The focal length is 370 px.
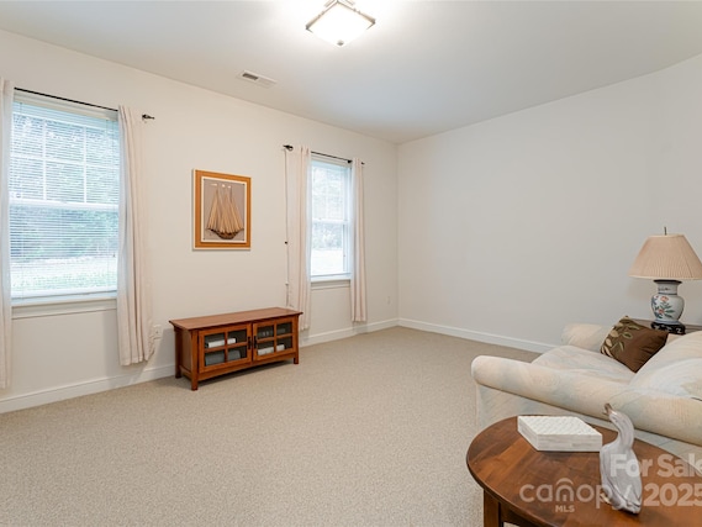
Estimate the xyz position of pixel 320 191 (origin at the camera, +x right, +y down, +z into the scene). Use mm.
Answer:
(-402, -924, 4766)

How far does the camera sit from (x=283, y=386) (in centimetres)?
318

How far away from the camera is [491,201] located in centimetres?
459

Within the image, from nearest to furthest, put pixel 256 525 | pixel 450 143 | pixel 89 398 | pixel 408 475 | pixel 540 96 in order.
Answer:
pixel 256 525, pixel 408 475, pixel 89 398, pixel 540 96, pixel 450 143

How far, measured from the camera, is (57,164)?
2857 mm

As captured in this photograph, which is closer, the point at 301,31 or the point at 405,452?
the point at 405,452

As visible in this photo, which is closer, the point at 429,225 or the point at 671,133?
the point at 671,133

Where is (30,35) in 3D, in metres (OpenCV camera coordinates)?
(-2.38, -1.69, 2.68)

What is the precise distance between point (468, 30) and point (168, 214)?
2.92 m

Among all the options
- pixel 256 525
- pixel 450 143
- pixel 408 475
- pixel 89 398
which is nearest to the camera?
pixel 256 525

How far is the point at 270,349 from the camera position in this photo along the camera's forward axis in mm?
3633

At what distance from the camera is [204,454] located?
82.9 inches

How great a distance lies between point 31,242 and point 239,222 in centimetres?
171

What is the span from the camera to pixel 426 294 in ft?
17.5

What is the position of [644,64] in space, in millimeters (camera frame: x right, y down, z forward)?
(2518, -1705, 3231)

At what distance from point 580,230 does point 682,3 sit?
6.54 feet

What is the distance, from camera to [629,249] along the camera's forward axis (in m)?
3.57

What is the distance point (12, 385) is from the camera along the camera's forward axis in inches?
105

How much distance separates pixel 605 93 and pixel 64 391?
5.50 m

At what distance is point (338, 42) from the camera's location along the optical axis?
8.42 feet

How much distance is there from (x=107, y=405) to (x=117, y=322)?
67cm

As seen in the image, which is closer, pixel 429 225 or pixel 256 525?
pixel 256 525

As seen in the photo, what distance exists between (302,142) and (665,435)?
13.5 ft
